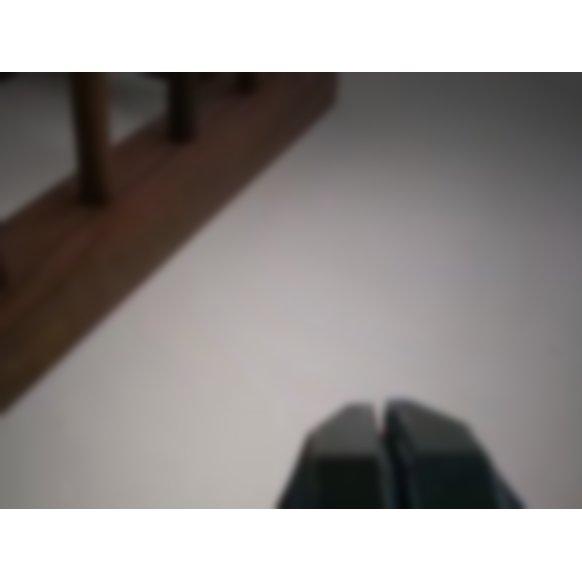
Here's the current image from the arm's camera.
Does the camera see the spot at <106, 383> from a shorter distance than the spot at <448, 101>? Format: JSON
{"estimate": true}

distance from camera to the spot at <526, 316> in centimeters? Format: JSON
{"estimate_cm": 19.8}

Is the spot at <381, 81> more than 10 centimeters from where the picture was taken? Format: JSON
{"estimate": true}

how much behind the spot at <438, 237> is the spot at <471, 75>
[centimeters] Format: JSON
{"estimate_cm": 9.1}

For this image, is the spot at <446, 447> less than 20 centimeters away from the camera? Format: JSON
{"estimate": true}

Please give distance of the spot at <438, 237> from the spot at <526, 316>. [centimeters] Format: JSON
{"estimate_cm": 3.7}

